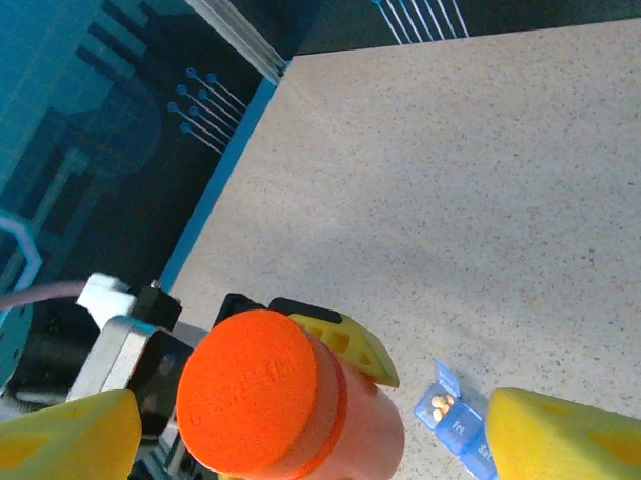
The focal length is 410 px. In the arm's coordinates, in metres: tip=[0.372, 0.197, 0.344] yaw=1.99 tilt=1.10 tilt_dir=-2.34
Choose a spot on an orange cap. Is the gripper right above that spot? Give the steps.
Orange cap: pixel (258, 388)
Going straight down, the gripper lands at: (559, 462)
Error right in the image ~ -0.026 m
Error up in the image ~ 0.010 m
Image right, in the arm's axes = (cos(yaw), sin(yaw)) = (cos(1.99), sin(1.99)) = (-0.407, 0.913)
Image up, in the arm's axes = (-sin(yaw), cos(yaw)) = (-0.913, -0.407)
Move = error right * image right + error up * image up = -0.026 * (-0.407, 0.913) + 0.010 * (-0.913, -0.407) = (0.001, -0.028) m
Goal = tip + move = (0.372, 0.197) + (0.001, -0.028) = (0.373, 0.169) m
Distance to move = sqrt(0.001**2 + (-0.028)**2) = 0.028 m
Lined up (within 0.02 m)? 0.028 >= 0.02, so no
